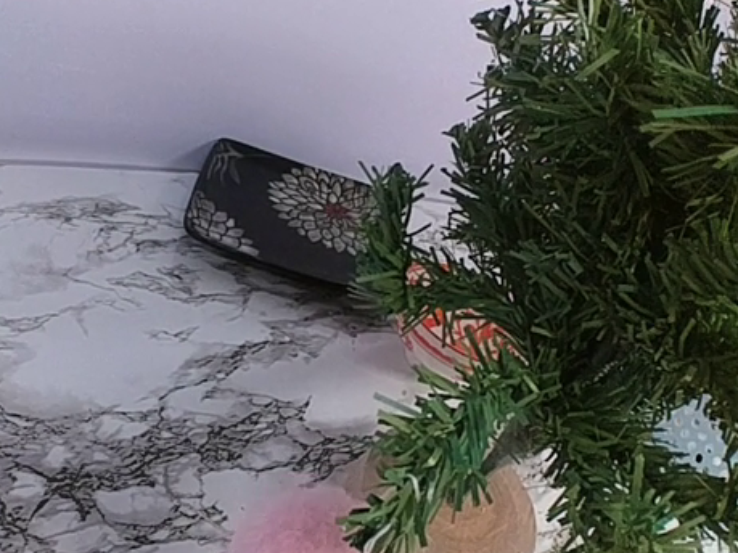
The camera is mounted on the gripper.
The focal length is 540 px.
### Which is closer to the camera if you compare pixel (26, 31) and pixel (147, 434)? Reply in plain English.
Of pixel (26, 31) and pixel (147, 434), the one in front from the camera's view is pixel (147, 434).

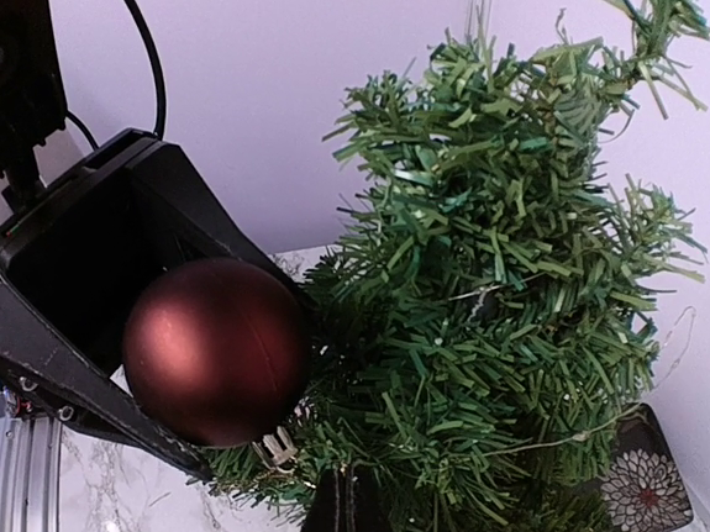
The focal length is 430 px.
### Which is closer to the camera if you compare pixel (266, 72) and pixel (232, 391)? Reply in plain English.
Of pixel (266, 72) and pixel (232, 391), the one in front from the camera's view is pixel (232, 391).

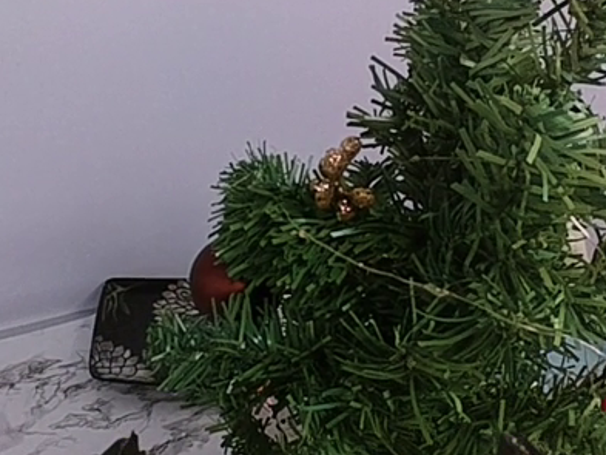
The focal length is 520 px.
### Which is closer to the camera if you compare pixel (25, 369) and pixel (444, 219)? Reply in plain English.
Of pixel (25, 369) and pixel (444, 219), the one in front from the camera's view is pixel (444, 219).

